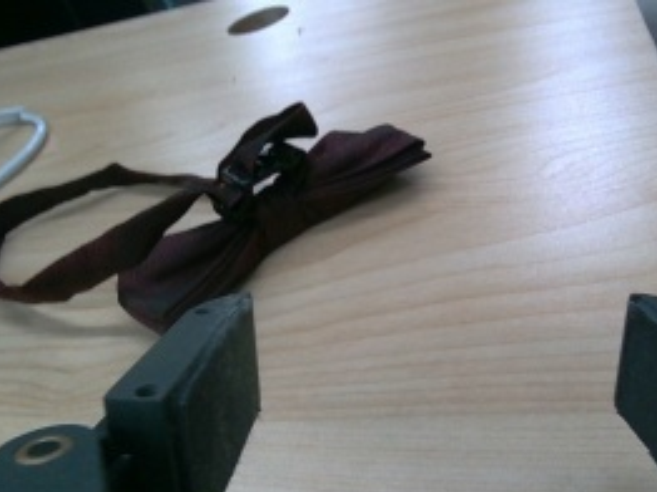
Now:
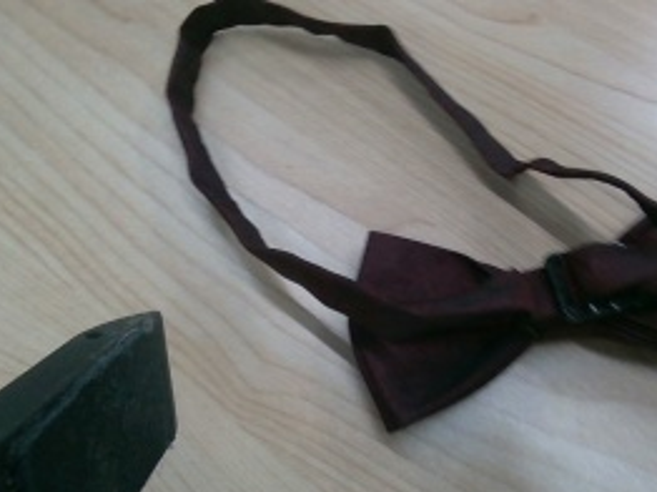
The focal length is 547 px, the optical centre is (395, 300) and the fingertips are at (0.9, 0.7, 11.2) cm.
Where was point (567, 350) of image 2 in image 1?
[302, 240]
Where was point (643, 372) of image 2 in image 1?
[363, 222]
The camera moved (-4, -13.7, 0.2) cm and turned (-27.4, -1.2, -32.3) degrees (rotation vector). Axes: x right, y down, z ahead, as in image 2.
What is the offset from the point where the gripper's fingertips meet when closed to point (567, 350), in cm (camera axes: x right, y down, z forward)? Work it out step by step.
In image 1: (302, 240)
Lens distortion: small
With the camera's turn undone = (302, 240) rotated by (27.4, 1.2, 32.3) degrees = (435, -98)
Shift in y = -98 − 350 = -448 px
Pixels from centre = -98 − 300 = -398 px
Depth = (focal length × move down − pixels from centre × move ahead) ÷ shift = (547 × (-13.7) − (-398) × 0.2) ÷ (-448) = (-7493.9 − (-79.6)) ÷ (-448) = -7414.3 ÷ (-448) = 16.5 cm
Right of the camera = (x − centre x) × depth ÷ focal length = (567 − 395) × 16.5 ÷ 547 = 5.2 cm
Down from the camera = (y − centre y) × depth ÷ focal length = (350 − 300) × 16.5 ÷ 547 = 1.5 cm
From the fingertips = (right, down, depth) − fingertips = (5.2, 1.5, 16.5) − (0.9, 0.7, 11.2) = (4.3, 0.8, 5.3) cm
Between the fingers? no
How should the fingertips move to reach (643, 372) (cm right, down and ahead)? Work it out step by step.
In image 1: (363, 222)
Lens distortion: small
With the camera's turn undone = (363, 222) rotated by (27.4, 1.2, 32.3) degrees = (509, -77)
Shift in y = -77 − 372 = -449 px
Pixels from centre = -77 − 300 = -377 px
Depth = (focal length × move down − pixels from centre × move ahead) ÷ shift = (547 × (-13.7) − (-377) × 0.2) ÷ (-449) = (-7493.9 − (-75.4)) ÷ (-449) = -7418.5 ÷ (-449) = 16.5 cm
Right of the camera = (x − centre x) × depth ÷ focal length = (643 − 395) × 16.5 ÷ 547 = 7.5 cm
Down from the camera = (y − centre y) × depth ÷ focal length = (372 − 300) × 16.5 ÷ 547 = 2.2 cm
From the fingertips = (right, down, depth) − fingertips = (7.5, 2.2, 16.5) − (0.9, 0.7, 11.2) = (6.6, 1.5, 5.3) cm
Between the fingers? no
